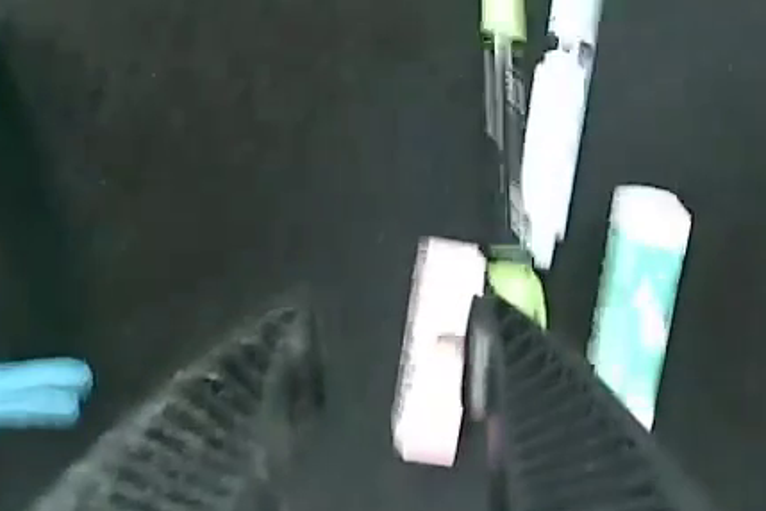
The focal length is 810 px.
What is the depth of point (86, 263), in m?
0.24
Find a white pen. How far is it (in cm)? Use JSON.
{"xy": [563, 81], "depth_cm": 26.3}
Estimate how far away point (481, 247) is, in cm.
25.7
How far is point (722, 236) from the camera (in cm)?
26.9
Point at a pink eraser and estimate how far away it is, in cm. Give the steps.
Position in the image: (432, 347)
Endpoints: (418, 463), (455, 239)
Size in the image = √((455 - 418)² + (463 - 239)²) = 227 px
Physical size ≈ 6.9 cm
Depth = focal length · physical size / size in the image = 810 · 6.9 / 227 = 24.6 cm
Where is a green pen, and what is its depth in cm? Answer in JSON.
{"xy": [504, 61], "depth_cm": 26.6}
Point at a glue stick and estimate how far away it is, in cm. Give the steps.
Position in the image: (632, 292)
Endpoints: (598, 297), (673, 312)
Size in the image = √((673 - 598)² + (312 - 297)²) = 76 px
Physical size ≈ 2.3 cm
Depth = focal length · physical size / size in the image = 810 · 2.3 / 76 = 24.5 cm
